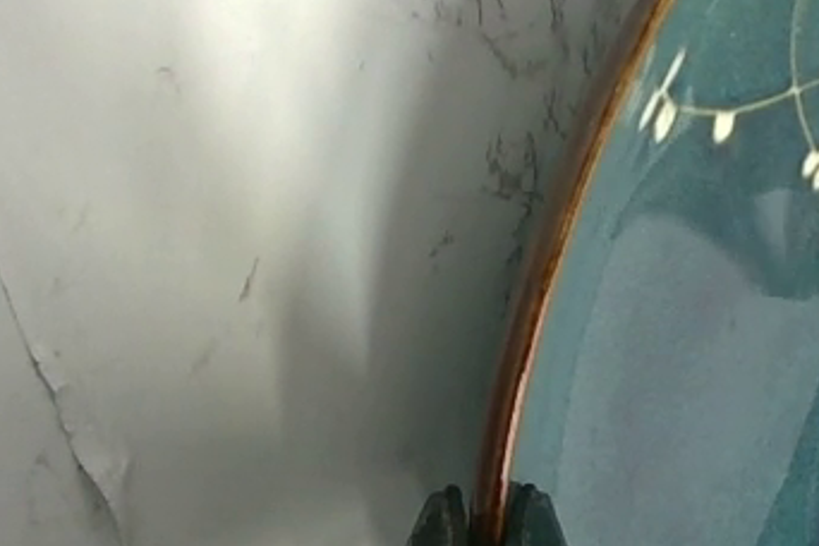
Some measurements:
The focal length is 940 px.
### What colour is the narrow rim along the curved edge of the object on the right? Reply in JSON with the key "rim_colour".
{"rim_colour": "brown"}

### Within 5 cm, is the end effector aimed at the teal plate at (750, 343)? Answer yes or no.
No

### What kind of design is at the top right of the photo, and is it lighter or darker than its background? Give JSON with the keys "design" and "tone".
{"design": "thin stems with small leaves or buds", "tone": "lighter"}

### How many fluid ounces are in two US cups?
There are 16 US fluid ounces in two US cups.

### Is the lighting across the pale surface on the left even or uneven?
It is uneven, with bright patches and soft shadows.

### Compute the distance along the gripper's forward axis from the finger tips to the teal plate at (750, 343). Report lengths in centimeters. Leave out the unit.
7.6

